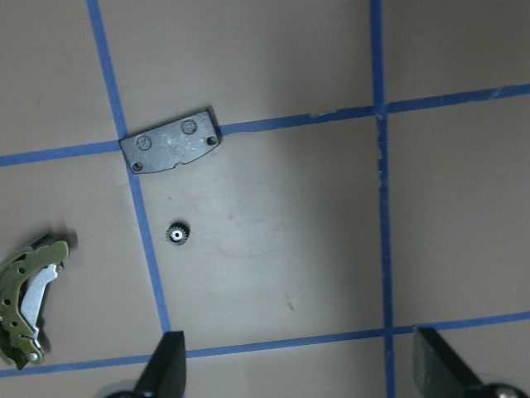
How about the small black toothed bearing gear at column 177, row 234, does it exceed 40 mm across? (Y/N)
N.
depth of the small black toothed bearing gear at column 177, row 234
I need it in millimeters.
387 mm.
